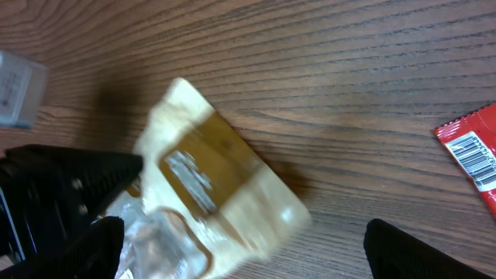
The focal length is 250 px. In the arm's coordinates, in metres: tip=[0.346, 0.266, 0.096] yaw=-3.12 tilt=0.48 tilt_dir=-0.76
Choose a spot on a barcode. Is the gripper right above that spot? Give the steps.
Barcode: pixel (474, 156)
Spot straight below the gripper: (293, 171)
Error right in the picture ~ 0.107 m
Error up in the picture ~ 0.020 m
Picture right, in the arm's axes = (cos(yaw), sin(yaw)) = (cos(-3.12), sin(-3.12)) = (-1.000, -0.022)
Picture up, in the arm's axes = (-sin(yaw), cos(yaw)) = (0.022, -1.000)
Move = error right * picture right + error up * picture up = 0.107 * (-1.000, -0.022) + 0.020 * (0.022, -1.000) = (-0.107, -0.022) m
Goal = tip + move = (0.346, 0.266) + (-0.107, -0.022) = (0.239, 0.244) m
Length of the move = sqrt((-0.107)**2 + (-0.022)**2) = 0.109 m
Lined up (within 0.02 m)? 0.109 >= 0.02, so no
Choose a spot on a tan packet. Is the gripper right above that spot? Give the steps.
Tan packet: pixel (211, 184)
Spot straight below the gripper: (293, 171)
Error right in the picture ~ -0.069 m
Error up in the picture ~ -0.017 m
Picture right, in the arm's axes = (cos(yaw), sin(yaw)) = (cos(-3.12), sin(-3.12)) = (-1.000, -0.022)
Picture up, in the arm's axes = (-sin(yaw), cos(yaw)) = (0.022, -1.000)
Move = error right * picture right + error up * picture up = -0.069 * (-1.000, -0.022) + (-0.017) * (0.022, -1.000) = (0.069, 0.019) m
Goal = tip + move = (0.346, 0.266) + (0.069, 0.019) = (0.415, 0.285) m
Length of the move = sqrt(0.069**2 + 0.019**2) = 0.072 m
Lined up (within 0.02 m)? 0.072 >= 0.02, so no
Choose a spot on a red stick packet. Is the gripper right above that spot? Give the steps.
Red stick packet: pixel (467, 135)
Spot straight below the gripper: (293, 171)
Error right in the picture ~ 0.104 m
Error up in the picture ~ 0.032 m
Picture right, in the arm's axes = (cos(yaw), sin(yaw)) = (cos(-3.12), sin(-3.12)) = (-1.000, -0.022)
Picture up, in the arm's axes = (-sin(yaw), cos(yaw)) = (0.022, -1.000)
Move = error right * picture right + error up * picture up = 0.104 * (-1.000, -0.022) + 0.032 * (0.022, -1.000) = (-0.103, -0.034) m
Goal = tip + move = (0.346, 0.266) + (-0.103, -0.034) = (0.243, 0.232) m
Length of the move = sqrt((-0.103)**2 + (-0.034)**2) = 0.108 m
Lined up (within 0.02 m)? 0.108 >= 0.02, so no
